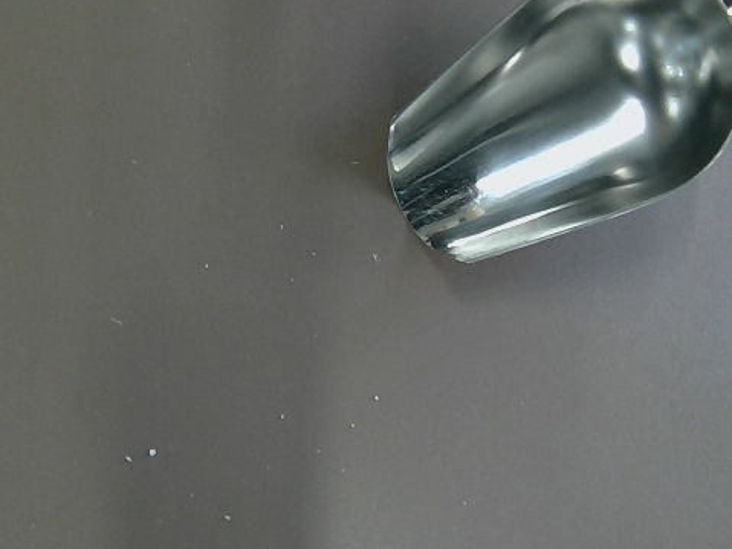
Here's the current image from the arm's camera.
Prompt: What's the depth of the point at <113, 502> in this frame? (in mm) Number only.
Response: 320

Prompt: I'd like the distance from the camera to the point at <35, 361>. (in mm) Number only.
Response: 324

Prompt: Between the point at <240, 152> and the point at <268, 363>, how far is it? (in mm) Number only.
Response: 95

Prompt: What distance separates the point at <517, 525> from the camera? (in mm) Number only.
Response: 309

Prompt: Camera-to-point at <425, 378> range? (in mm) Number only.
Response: 314

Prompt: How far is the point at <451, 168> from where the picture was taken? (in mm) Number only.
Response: 301

